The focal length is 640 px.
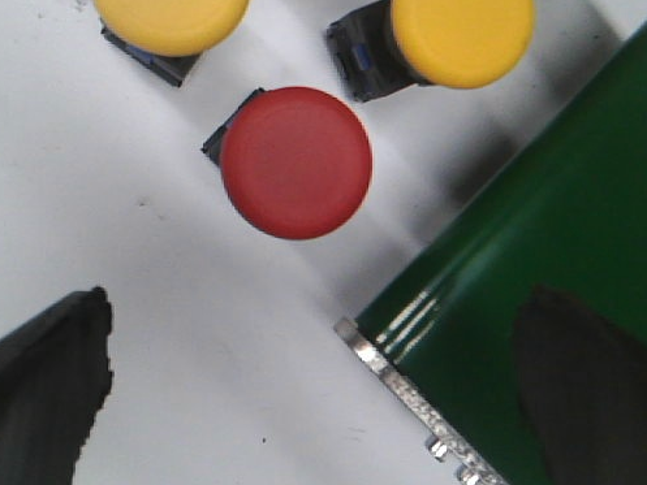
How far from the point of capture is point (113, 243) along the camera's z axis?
0.729 ft

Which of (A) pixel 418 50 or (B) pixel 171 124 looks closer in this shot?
(A) pixel 418 50

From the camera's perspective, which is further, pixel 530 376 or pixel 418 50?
pixel 418 50

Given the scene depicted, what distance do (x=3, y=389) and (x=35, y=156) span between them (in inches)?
5.99

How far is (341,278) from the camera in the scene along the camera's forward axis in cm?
24.1

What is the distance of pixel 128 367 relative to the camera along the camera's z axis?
229 mm

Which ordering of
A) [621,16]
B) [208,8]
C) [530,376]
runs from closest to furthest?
[530,376], [208,8], [621,16]

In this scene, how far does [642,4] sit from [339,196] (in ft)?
0.58

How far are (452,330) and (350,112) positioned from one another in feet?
0.22

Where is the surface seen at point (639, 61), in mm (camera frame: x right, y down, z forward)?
(92, -52, 183)

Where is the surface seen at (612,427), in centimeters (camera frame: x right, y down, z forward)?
(3.8, 2.4, 8.7)

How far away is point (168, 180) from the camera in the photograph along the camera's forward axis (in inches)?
8.78

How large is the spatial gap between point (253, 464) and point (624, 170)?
0.535 feet

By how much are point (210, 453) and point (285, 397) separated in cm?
3.3

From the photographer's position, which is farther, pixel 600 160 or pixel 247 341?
pixel 247 341

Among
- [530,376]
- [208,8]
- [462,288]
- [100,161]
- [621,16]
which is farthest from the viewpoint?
[621,16]

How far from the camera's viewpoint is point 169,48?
147 mm

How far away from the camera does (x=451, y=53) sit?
0.526ft

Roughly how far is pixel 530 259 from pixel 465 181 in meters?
0.07

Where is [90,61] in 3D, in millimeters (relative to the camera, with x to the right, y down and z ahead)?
(-79, -61, 212)

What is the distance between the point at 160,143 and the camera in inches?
8.69

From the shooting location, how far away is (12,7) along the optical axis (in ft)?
0.67

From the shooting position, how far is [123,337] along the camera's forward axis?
0.746ft
